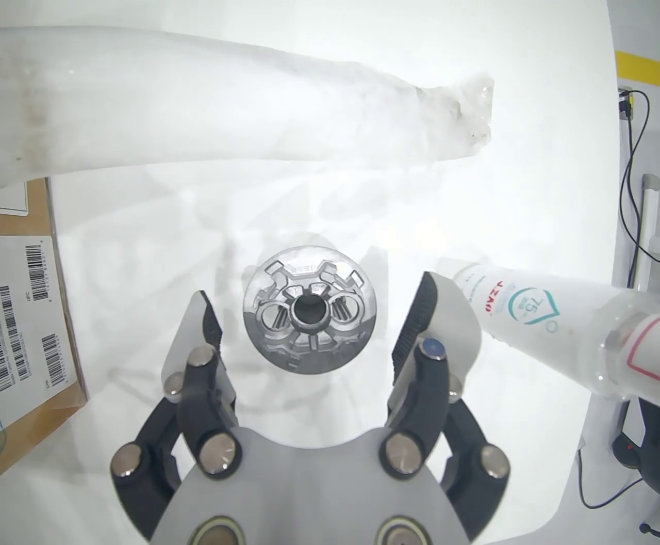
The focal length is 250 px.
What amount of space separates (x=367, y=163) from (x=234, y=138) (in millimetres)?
80

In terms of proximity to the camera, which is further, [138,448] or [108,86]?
[108,86]

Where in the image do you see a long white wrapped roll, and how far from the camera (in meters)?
(233,99), 0.138 meters

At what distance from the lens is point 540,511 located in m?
0.20

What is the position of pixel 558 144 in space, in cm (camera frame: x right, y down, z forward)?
(15.2, -8.3, 14.6)

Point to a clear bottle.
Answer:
[541, 320]

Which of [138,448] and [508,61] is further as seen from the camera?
[508,61]

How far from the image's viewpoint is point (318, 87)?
0.451ft

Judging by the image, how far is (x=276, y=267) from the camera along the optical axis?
0.336ft

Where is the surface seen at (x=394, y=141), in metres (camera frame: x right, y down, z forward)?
(0.043, -0.078, 0.144)

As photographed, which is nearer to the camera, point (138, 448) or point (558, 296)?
point (138, 448)

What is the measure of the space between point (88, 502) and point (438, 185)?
362 mm

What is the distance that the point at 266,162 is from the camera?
145mm

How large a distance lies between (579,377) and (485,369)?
0.10 meters

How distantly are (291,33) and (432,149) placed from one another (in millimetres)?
105

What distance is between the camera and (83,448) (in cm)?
17.8

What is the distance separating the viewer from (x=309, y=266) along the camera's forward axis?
0.331 feet

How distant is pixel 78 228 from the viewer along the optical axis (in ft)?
0.49

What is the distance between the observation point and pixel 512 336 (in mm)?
110
